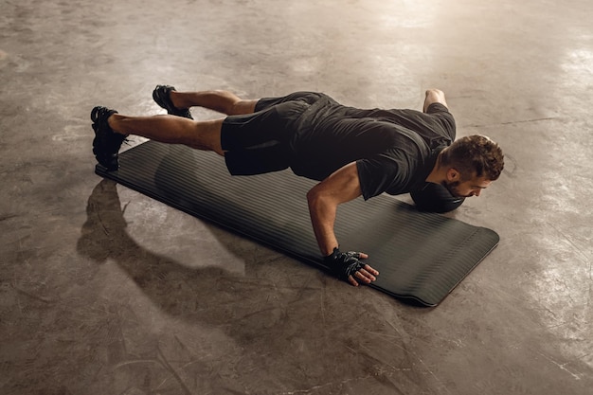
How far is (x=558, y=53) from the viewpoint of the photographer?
5594 millimetres

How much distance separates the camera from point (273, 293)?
9.55ft

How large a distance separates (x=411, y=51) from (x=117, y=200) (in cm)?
306

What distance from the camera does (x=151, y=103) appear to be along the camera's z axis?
4539mm

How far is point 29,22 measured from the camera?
5.90m

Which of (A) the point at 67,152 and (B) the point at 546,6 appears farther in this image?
(B) the point at 546,6

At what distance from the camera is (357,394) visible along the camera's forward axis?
8.00ft

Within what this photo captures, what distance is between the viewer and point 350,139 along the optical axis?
3107 millimetres

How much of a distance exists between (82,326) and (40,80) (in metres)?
2.70

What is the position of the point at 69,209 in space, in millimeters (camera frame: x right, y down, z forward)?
(-1199, 65, 3453)

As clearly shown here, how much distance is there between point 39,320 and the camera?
2723 millimetres

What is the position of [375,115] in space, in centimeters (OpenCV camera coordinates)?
(40, -42, 333)

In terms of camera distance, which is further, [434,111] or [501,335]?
[434,111]

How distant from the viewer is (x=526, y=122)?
4457 millimetres

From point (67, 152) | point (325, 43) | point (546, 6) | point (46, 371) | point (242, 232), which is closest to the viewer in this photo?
point (46, 371)

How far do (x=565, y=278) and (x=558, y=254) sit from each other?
7.3 inches

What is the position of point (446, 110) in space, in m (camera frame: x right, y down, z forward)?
(0.81, -0.47, 3.51)

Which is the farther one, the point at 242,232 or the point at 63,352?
the point at 242,232

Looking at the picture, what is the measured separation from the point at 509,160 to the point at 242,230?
1.78 m

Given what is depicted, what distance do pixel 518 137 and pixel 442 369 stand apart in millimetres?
2206

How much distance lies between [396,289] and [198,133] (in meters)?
1.31

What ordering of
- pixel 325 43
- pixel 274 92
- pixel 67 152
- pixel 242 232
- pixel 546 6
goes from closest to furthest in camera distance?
pixel 242 232
pixel 67 152
pixel 274 92
pixel 325 43
pixel 546 6

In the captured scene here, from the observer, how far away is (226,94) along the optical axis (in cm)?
387
